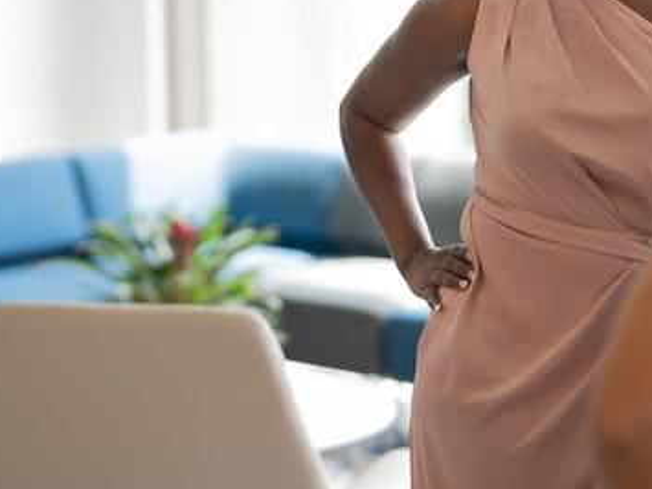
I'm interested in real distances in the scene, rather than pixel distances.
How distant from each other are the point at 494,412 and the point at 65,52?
567cm

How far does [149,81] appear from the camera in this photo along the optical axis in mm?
7926

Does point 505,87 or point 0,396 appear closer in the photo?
point 505,87

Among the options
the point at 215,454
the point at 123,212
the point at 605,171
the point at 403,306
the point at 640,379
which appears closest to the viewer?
the point at 640,379

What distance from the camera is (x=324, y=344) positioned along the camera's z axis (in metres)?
5.88

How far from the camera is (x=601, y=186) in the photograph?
244cm

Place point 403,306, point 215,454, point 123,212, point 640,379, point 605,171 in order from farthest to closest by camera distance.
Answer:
point 123,212 > point 403,306 > point 215,454 > point 605,171 > point 640,379

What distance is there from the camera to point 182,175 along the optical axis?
720cm

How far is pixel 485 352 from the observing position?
2.53 m

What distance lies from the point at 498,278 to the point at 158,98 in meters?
5.60

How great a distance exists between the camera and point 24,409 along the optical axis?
10.8 ft

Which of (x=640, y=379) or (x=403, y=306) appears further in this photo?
(x=403, y=306)

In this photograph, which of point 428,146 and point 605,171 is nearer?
point 605,171

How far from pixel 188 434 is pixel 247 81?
4884mm

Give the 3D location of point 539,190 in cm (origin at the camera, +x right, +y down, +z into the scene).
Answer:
(26, -7, 248)

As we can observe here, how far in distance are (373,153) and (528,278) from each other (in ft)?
1.19

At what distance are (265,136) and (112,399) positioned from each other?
4227mm

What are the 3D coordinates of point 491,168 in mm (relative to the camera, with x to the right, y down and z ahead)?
(209, -97, 2539)

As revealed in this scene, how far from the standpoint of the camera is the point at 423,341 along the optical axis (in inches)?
106

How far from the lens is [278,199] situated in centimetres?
704

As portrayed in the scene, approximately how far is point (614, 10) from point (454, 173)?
153 inches

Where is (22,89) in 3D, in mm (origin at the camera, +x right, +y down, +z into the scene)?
(-1197, -613, 7840)

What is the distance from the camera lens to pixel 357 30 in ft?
24.8
